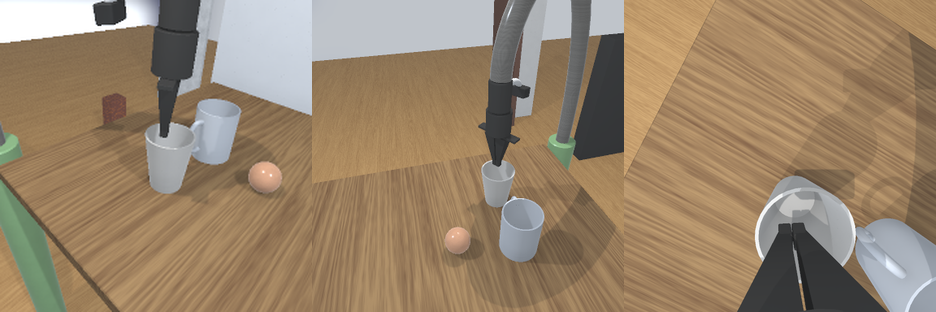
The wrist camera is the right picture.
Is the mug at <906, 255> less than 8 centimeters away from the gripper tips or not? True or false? False.
